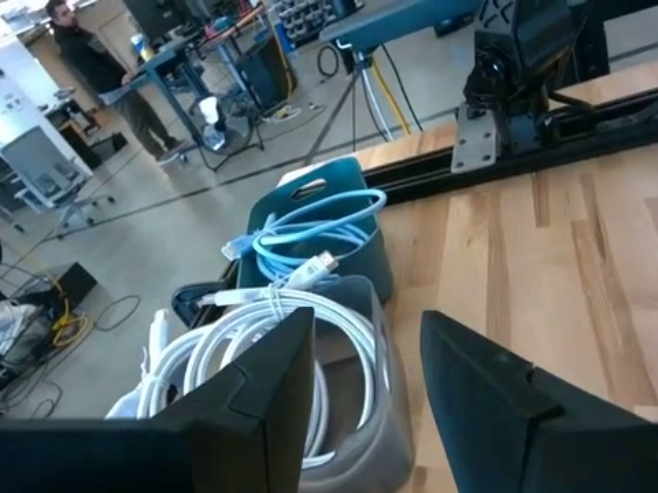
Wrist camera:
The spot at pixel (148, 262) has a depth from the camera of 3033 millimeters.
In the real scene, the spot at pixel (559, 385) and the spot at pixel (554, 232) are separated by 370 millimeters, point to point.
Checking the spot at pixel (554, 232) against the spot at pixel (559, 385), the farther from the camera turns out to be the spot at pixel (554, 232).
The photo places the spot at pixel (377, 81) at a depth of 1056 millimeters.
